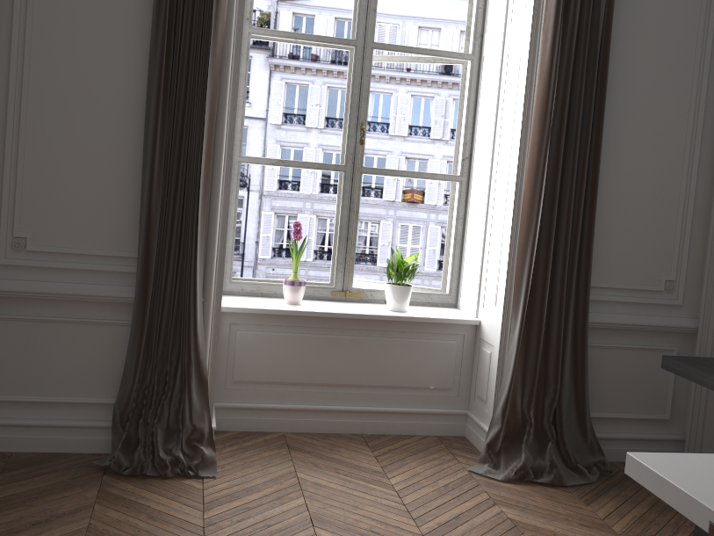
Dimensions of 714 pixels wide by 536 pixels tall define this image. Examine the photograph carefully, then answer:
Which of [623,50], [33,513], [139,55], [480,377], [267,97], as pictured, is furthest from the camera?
[267,97]

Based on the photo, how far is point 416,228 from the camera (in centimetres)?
759

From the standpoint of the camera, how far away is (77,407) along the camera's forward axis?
3780 mm

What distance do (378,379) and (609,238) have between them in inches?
58.5

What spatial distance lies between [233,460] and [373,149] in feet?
13.9

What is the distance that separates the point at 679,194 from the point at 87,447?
3.37 meters

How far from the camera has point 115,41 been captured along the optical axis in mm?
3592

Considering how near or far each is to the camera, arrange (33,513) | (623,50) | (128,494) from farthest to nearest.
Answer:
(623,50) → (128,494) → (33,513)

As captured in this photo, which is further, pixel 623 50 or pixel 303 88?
pixel 303 88

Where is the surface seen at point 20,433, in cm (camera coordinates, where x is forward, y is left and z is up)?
(371, 160, -78)

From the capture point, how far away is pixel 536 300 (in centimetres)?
404

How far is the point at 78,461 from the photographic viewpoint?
3.67 m

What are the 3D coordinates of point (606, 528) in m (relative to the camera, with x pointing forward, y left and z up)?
(3.49, -1.09, -1.14)

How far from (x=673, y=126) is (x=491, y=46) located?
1.11 metres

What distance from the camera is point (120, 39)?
11.8 feet

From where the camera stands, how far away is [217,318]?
385 cm

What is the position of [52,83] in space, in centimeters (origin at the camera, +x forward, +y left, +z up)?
(356, 142, 86)

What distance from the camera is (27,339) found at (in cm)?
368

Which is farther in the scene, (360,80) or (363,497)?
(360,80)

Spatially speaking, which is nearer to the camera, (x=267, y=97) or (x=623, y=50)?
(x=623, y=50)

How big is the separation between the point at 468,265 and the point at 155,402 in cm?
199

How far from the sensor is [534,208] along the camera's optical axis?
3.98 m

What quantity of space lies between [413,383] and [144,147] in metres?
2.00
